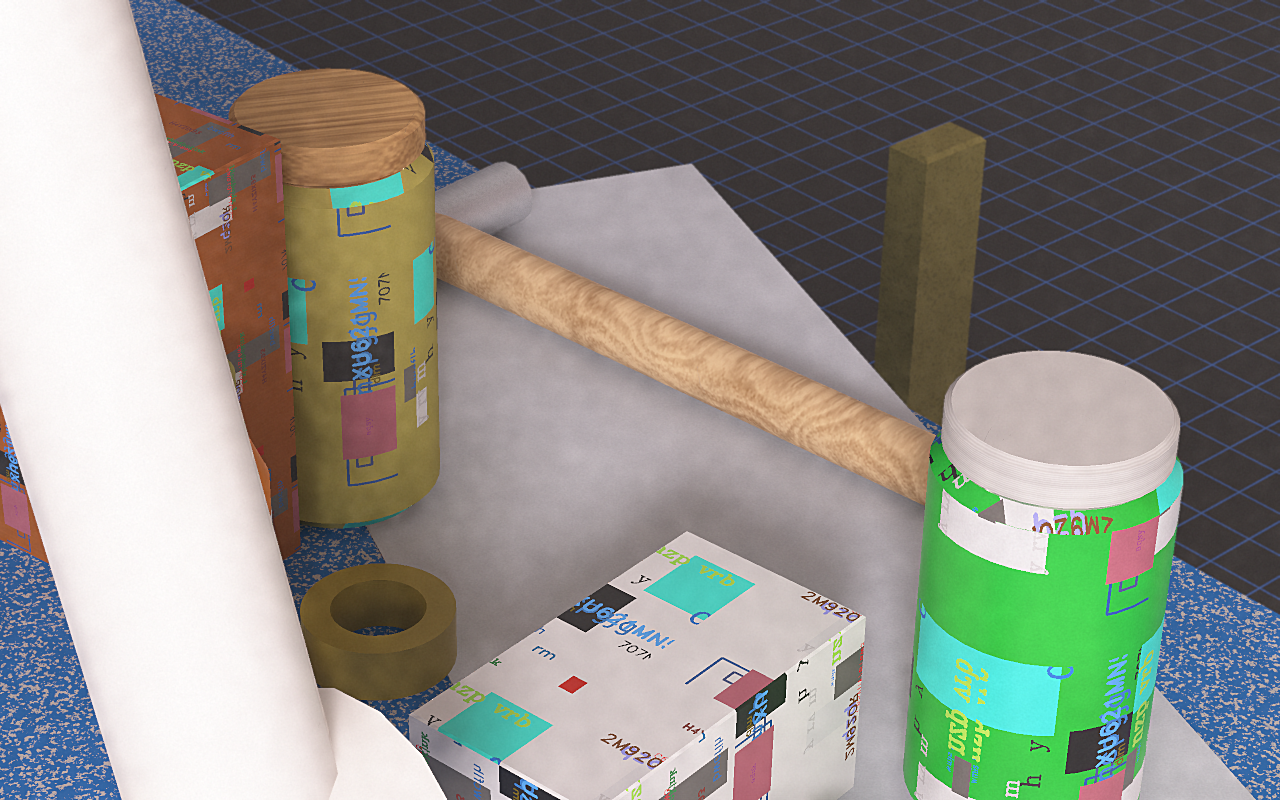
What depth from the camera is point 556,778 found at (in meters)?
0.810

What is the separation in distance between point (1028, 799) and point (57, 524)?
36.8cm

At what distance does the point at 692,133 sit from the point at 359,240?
2.425 m

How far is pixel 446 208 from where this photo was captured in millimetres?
1194

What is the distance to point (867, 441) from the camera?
1053 millimetres

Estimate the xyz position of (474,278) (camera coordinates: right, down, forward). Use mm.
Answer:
(-66, -49, 1164)

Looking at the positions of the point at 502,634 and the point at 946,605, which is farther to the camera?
the point at 502,634

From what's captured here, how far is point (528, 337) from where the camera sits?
115.4cm

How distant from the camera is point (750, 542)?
40.65 inches

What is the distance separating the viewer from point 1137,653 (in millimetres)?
854

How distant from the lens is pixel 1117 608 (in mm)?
838

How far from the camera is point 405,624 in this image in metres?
0.982

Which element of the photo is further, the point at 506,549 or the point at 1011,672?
the point at 506,549

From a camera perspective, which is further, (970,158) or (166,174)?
(970,158)

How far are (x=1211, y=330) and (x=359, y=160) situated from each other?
2.156 meters

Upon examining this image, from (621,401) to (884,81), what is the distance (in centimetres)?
244.6

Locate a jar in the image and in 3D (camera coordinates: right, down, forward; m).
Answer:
[357, 288], at (-0.095, -0.038, 0.980)

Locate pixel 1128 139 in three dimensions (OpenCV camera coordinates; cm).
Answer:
(57.1, -30.4, 338.6)
